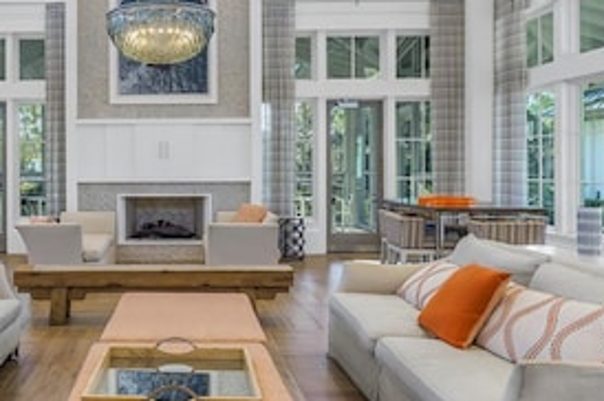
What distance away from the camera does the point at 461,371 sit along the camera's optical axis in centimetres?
291

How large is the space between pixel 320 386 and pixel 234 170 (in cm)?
535

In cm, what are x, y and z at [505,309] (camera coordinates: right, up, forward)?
(84, -47, 328)

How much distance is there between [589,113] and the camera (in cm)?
841

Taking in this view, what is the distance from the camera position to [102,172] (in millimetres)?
8769

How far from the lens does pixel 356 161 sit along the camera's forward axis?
10.3 metres

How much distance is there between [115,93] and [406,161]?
13.4 feet

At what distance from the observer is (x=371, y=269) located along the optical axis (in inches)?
180

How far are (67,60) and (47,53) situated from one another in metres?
0.52

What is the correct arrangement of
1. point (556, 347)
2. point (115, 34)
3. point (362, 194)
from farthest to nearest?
point (362, 194)
point (115, 34)
point (556, 347)

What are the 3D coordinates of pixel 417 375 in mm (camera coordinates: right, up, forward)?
(426, -679, 2901)

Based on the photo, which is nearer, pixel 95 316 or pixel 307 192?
pixel 95 316

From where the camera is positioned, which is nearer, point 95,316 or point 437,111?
point 95,316

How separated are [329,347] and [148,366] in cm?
188

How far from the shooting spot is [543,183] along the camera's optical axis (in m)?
9.13

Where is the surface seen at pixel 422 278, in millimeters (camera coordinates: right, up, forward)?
(630, -431, 4138)

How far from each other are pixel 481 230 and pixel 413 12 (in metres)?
4.22

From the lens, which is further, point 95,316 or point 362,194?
point 362,194

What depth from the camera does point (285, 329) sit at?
532 cm

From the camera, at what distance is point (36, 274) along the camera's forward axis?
5.01 metres

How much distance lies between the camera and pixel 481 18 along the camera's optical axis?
9926 mm

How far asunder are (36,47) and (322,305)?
18.8 ft

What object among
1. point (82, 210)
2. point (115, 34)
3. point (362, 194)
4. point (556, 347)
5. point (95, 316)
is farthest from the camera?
point (362, 194)
